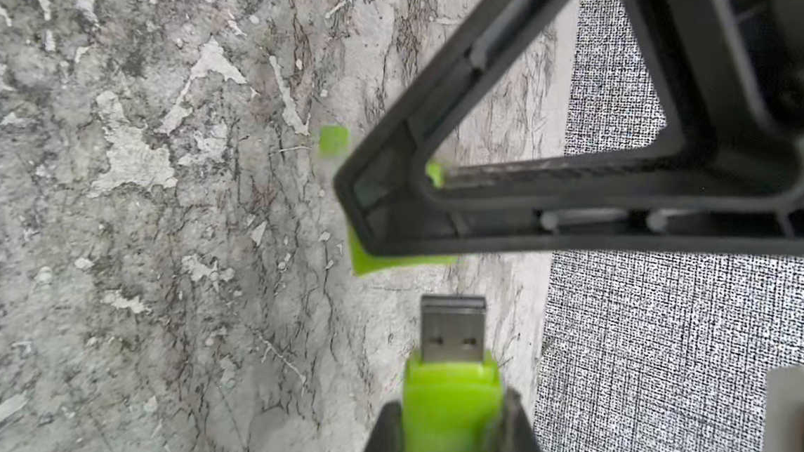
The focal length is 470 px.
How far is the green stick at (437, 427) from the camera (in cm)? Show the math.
Actual size ~ 1.6 cm
Edge pixels: (403, 425), (491, 432)
Size in pixels = sqrt((491 - 403)**2 + (432 - 425)**2) = 88 px
Distance = focal length * actual size / size in pixels = 470 * 1.6 / 88 = 8.5 cm
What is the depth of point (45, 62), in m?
0.19
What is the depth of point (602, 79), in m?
0.62
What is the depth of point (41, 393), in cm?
20.0
